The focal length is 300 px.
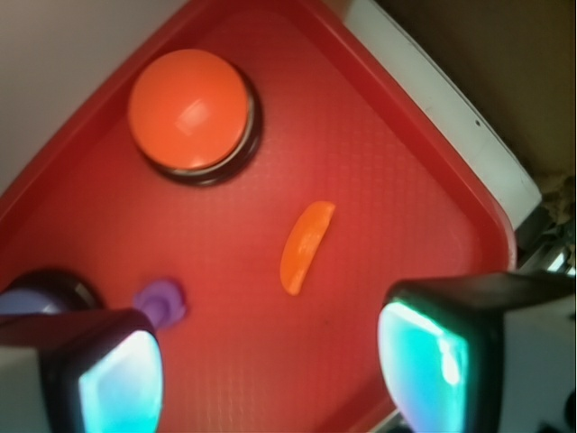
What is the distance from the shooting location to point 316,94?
7.97 inches

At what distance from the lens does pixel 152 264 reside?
20.5 centimetres

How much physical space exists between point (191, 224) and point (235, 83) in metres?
0.095

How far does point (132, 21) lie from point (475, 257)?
0.301m

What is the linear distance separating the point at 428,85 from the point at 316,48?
0.286 ft

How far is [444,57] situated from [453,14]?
30mm

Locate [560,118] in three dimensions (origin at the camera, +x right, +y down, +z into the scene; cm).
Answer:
(19.5, -6.9, 17.9)

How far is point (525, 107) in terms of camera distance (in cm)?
19.5

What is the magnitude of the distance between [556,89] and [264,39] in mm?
195

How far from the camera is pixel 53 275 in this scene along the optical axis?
195mm

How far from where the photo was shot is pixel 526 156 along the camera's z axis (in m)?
0.220

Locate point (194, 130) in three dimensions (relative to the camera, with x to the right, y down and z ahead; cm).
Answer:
(-4.6, -5.2, 16.9)

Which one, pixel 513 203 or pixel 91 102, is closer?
pixel 91 102

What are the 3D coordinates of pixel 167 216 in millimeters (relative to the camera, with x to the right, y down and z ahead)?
(-73, -3, 204)

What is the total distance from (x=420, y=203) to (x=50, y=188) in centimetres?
26.1

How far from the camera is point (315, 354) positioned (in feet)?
0.699

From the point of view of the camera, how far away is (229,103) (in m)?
0.169

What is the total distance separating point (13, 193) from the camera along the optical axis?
7.33 inches

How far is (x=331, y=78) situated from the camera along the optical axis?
202mm
